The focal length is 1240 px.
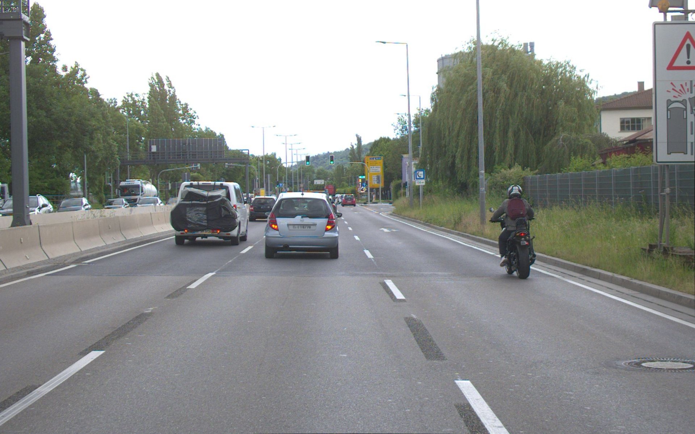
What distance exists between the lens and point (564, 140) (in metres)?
76.8

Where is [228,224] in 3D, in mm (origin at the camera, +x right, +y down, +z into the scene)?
(-3197, 320, 34076)

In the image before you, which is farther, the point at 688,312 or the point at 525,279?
the point at 525,279

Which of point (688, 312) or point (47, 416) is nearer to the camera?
point (47, 416)

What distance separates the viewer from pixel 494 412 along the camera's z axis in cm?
879

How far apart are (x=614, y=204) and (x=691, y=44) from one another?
14.6m

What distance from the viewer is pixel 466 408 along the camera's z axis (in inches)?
352

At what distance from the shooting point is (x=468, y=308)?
16.8m

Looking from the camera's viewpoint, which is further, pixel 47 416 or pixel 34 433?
pixel 47 416

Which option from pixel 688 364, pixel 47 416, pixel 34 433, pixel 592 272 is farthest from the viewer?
pixel 592 272

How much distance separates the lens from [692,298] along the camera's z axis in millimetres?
17247

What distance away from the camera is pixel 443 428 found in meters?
8.18

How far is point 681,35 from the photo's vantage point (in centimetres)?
2169

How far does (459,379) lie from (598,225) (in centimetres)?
2609

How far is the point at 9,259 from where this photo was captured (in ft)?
75.8

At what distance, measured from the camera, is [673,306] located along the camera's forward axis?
17240 millimetres

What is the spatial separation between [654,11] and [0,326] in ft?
42.4

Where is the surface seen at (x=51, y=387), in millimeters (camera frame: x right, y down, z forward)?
(-2324, 1372, 9803)

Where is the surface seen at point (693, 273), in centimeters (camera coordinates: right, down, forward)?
(556, 96, 1981)

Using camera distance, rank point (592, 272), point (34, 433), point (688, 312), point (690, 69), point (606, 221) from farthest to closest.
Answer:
point (606, 221), point (592, 272), point (690, 69), point (688, 312), point (34, 433)

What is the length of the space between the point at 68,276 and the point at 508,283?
26.1 feet

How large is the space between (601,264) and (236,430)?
1708 centimetres

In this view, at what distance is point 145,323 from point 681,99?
11.3 metres
